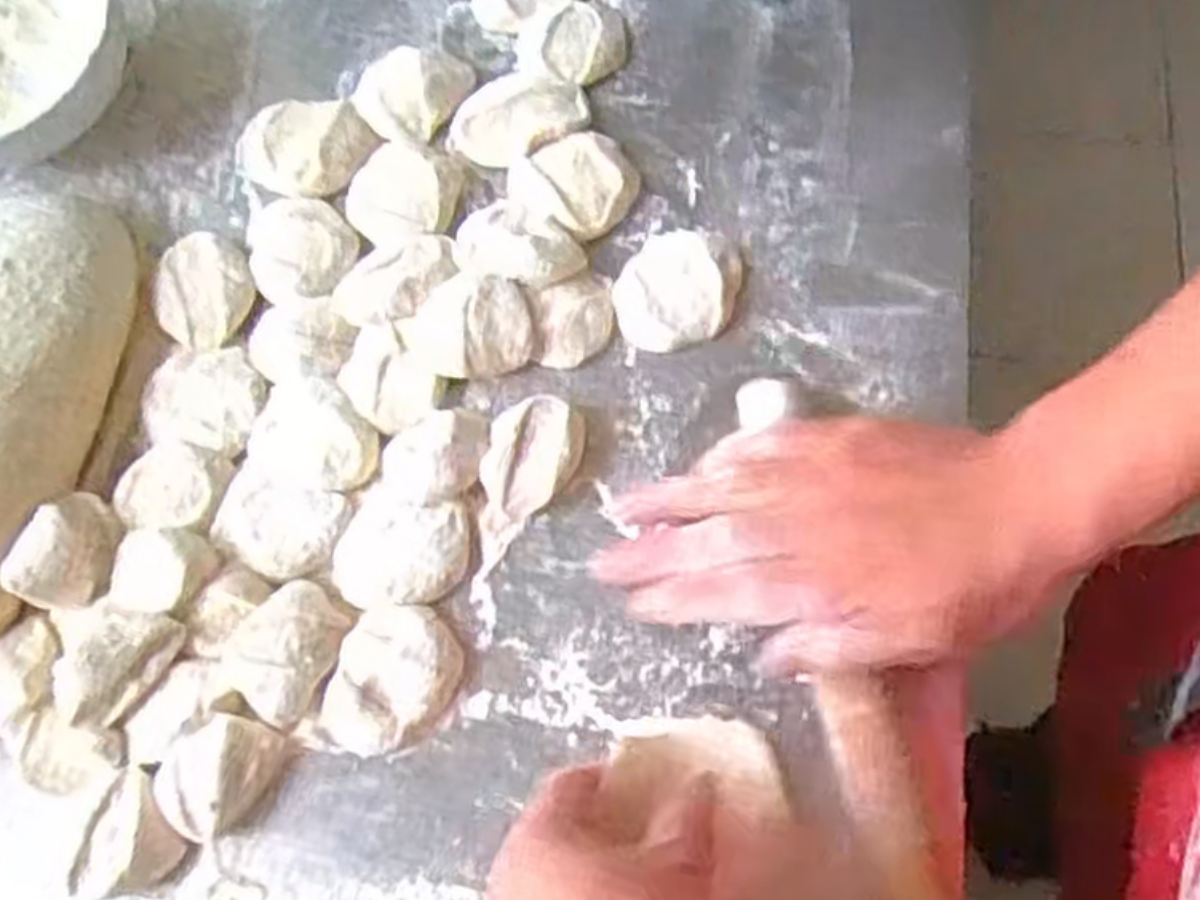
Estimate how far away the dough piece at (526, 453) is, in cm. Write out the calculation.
Endpoints: (523, 399), (523, 524)
Physical span ≈ 4.9 cm
Apparent span = 524 - 399 = 125 px
Focal length ≈ 1150 px
Depth = focal length × physical span / apparent span = 1150 × 4.9 / 125 = 45.1 cm
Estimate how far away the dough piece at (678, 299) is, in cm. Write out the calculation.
Endpoints: (611, 292), (740, 291)
Physical span ≈ 5.4 cm
Apparent span = √((740 - 611)² + (292 - 291)²) = 129 px
Depth = focal length × physical span / apparent span = 1150 × 5.4 / 129 = 48.1 cm
